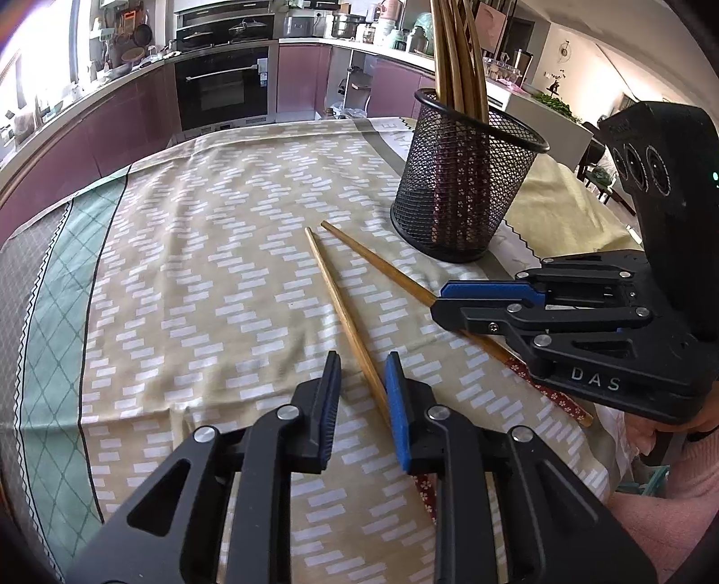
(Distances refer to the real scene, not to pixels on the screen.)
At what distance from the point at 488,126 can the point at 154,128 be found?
2159 mm

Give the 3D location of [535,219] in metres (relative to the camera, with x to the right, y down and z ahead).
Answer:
(0.186, -0.076, 0.246)

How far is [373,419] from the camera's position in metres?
0.12

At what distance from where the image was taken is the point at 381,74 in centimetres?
100.9

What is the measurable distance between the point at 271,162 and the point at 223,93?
7.242 feet

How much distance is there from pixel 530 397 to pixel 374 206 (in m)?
0.17

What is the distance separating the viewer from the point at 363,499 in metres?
0.09

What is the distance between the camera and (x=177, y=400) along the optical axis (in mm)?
102

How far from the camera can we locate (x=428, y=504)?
9.3 centimetres

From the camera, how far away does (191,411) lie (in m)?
0.10

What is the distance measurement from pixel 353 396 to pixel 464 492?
7.9cm

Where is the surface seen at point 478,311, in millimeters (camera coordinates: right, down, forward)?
(57, 10, 127)

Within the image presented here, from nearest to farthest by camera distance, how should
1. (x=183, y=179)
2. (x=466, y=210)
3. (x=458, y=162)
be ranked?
(x=458, y=162) → (x=466, y=210) → (x=183, y=179)

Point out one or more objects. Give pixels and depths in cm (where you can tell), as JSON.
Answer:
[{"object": "tablecloth", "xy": [202, 270], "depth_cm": 14.9}, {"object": "oven", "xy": [225, 90], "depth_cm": 155.4}, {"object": "black mesh holder", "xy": [463, 198]}]

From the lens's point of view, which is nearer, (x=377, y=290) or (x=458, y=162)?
(x=458, y=162)

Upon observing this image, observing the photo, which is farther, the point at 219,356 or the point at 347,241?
the point at 347,241

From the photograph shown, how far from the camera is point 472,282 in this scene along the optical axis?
146 mm

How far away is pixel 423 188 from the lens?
160mm
